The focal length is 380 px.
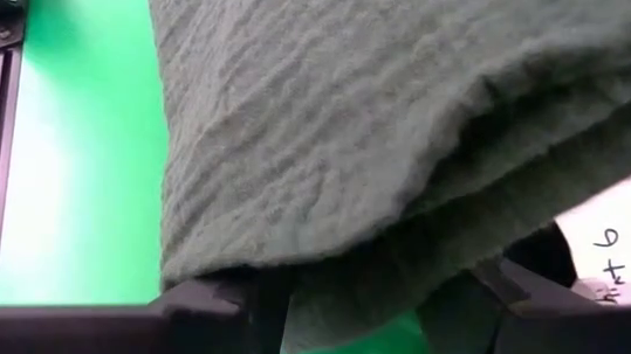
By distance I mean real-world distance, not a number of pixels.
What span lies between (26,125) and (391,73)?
0.226 meters

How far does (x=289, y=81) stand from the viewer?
8.5 cm

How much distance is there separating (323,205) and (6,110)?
238 millimetres

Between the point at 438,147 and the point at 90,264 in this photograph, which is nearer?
the point at 438,147

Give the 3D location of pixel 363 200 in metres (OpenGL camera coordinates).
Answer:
(0.008, -0.004, -0.067)

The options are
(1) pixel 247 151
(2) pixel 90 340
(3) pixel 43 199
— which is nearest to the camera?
(2) pixel 90 340

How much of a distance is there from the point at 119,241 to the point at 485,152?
0.549 ft

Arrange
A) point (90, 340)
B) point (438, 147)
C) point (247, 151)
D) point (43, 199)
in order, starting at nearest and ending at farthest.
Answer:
point (90, 340), point (438, 147), point (247, 151), point (43, 199)

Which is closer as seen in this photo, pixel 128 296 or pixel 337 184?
pixel 337 184

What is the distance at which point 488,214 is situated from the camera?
69 millimetres

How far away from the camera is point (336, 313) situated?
3.63 inches

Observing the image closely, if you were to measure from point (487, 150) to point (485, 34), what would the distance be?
1.9 centimetres

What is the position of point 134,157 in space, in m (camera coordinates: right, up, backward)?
(-0.092, 0.010, -0.190)

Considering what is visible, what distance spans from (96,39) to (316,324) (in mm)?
221

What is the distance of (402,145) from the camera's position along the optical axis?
2.54 inches

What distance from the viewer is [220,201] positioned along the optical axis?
0.285ft

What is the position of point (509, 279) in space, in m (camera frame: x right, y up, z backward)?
(0.033, -0.017, -0.064)

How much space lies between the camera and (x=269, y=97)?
8.7 centimetres

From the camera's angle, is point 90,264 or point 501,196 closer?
point 501,196

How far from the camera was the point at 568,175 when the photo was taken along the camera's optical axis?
0.063 meters

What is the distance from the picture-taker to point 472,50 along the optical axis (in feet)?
0.201

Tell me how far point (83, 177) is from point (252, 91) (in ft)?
0.477

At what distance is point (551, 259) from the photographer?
11.6cm
